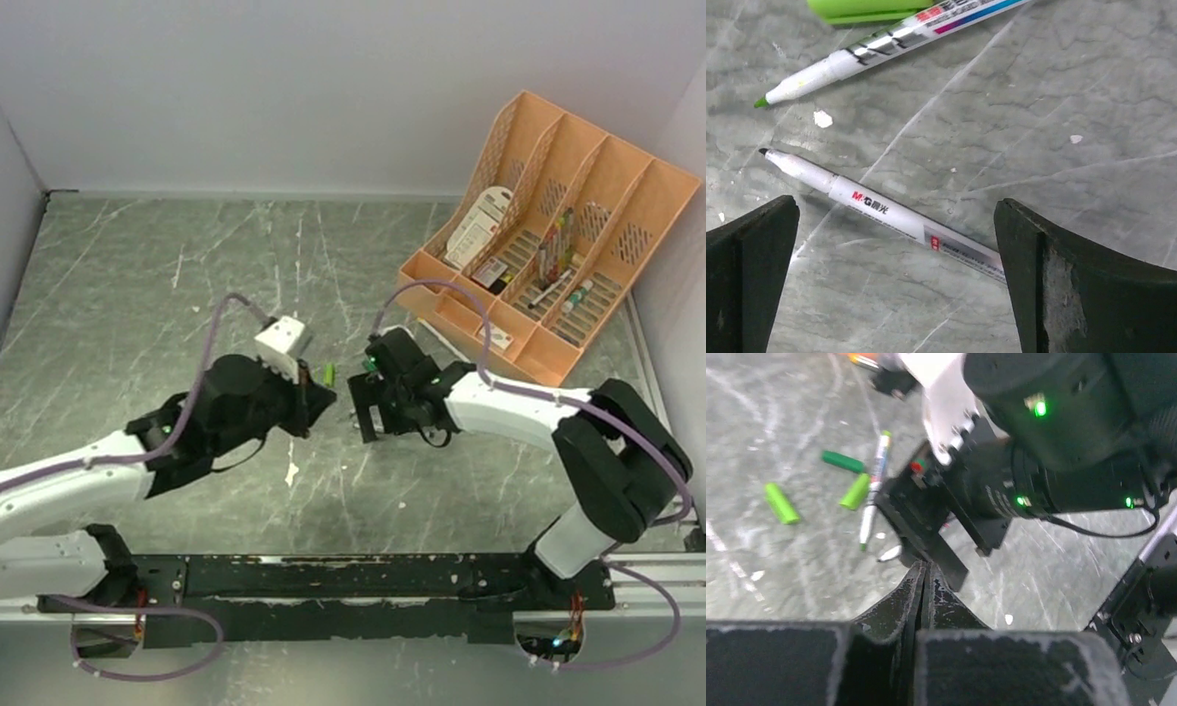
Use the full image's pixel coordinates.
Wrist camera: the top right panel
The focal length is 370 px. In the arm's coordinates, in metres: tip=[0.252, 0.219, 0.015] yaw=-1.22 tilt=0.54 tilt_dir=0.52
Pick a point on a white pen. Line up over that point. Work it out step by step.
White pen: at (884, 208)
Going straight down, the gripper lands at: (897, 199)
Error right in the picture ≈ -0.005 m
Error up in the picture ≈ -0.003 m
Picture right, in the arm's axes = (cos(yaw), sin(yaw)) = (cos(-1.22), sin(-1.22)) = (0.344, -0.939)
Picture up, in the arm's axes = (-sin(yaw), cos(yaw)) = (0.939, 0.344)
Move = error right * picture right + error up * picture up = -0.005 * (0.344, -0.939) + (-0.003) * (0.939, 0.344) = (-0.005, 0.004) m
Goal = tip + move = (0.252, 0.219) + (-0.005, 0.004) = (0.247, 0.223) m
Distance to move = sqrt((-0.005)^2 + 0.004^2) = 0.006 m
Already lined up (within 0.02 m)? 0.006 < 0.02, so yes
